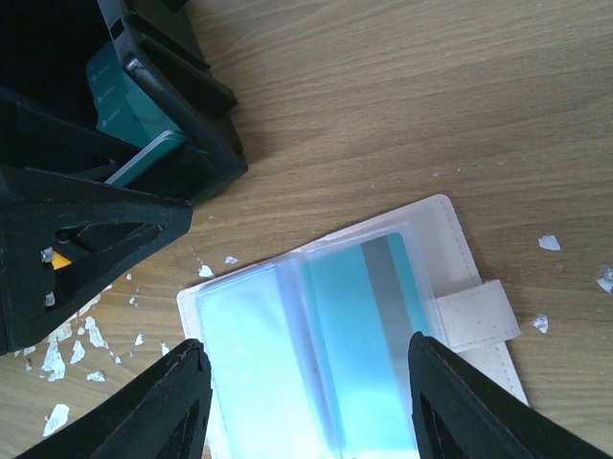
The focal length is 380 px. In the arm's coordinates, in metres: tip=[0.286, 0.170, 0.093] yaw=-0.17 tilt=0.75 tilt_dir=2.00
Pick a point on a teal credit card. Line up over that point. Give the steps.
Teal credit card: at (367, 313)
Where the gripper would land: (386, 329)
Error right in the image ≈ -0.008 m
Error up in the image ≈ 0.006 m
Image right, in the arm's axes = (cos(yaw), sin(yaw)) = (cos(-0.17), sin(-0.17)) = (0.986, -0.169)
Image up, in the arm's axes = (-sin(yaw), cos(yaw)) = (0.169, 0.986)
Move = error right * image right + error up * image up = -0.008 * (0.986, -0.169) + 0.006 * (0.169, 0.986) = (-0.007, 0.007) m
Target = tip + move = (0.286, 0.170) + (-0.007, 0.007) = (0.279, 0.177) m
Distance to move = sqrt((-0.007)^2 + 0.007^2) = 0.010 m
Already lined up (within 0.02 m)? 0.010 < 0.02, so yes
